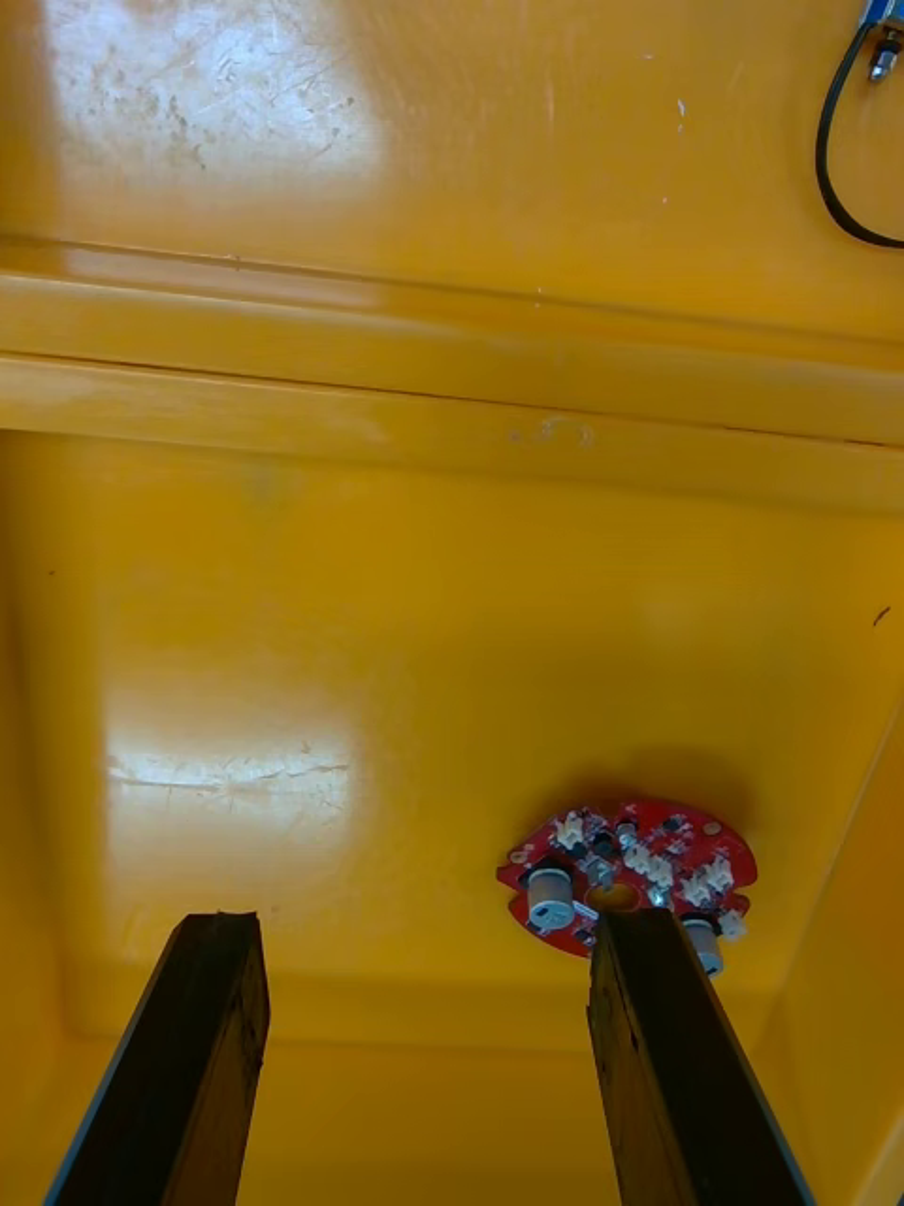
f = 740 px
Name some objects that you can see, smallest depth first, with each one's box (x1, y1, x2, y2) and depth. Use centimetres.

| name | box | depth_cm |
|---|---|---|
| black cable | [815, 23, 904, 249] | 19.4 |
| red circuit board | [497, 799, 757, 957] | 26.3 |

